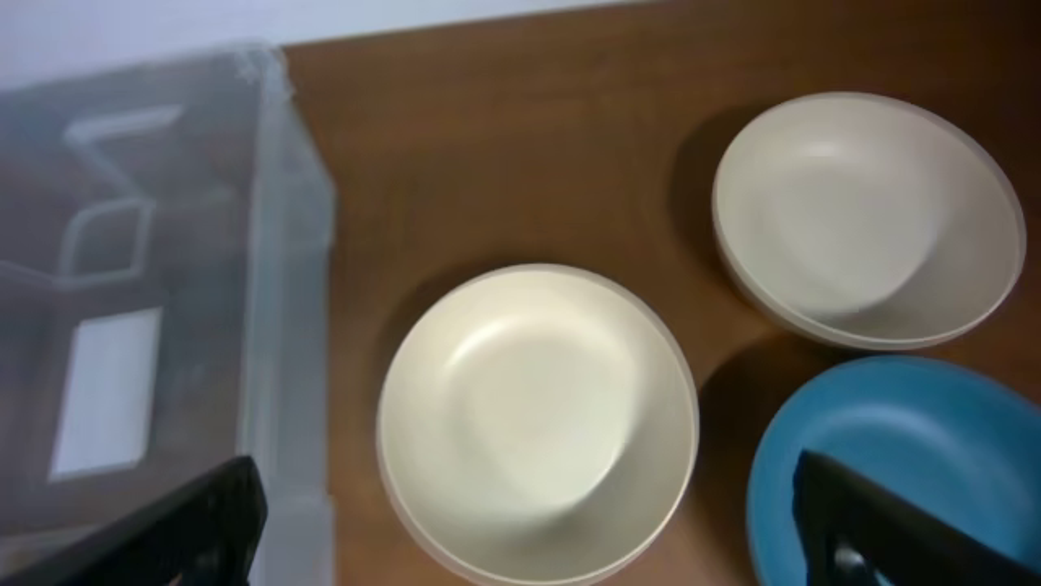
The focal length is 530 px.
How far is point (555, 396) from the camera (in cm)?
38.3
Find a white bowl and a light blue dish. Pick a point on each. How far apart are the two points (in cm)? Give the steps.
White bowl: at (537, 428), depth ≈ 37.6 cm
Light blue dish: at (905, 415), depth ≈ 34.8 cm
Offset across the image ≈ 24.4 cm
Depth offset = 37.6 - 34.8 = 2.8 cm
Straight-line distance = √(offset across the image² + depth offset²) = √(24.4² + 2.8²) = 24.6 cm
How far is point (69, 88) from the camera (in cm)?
36.9
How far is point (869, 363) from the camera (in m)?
0.33
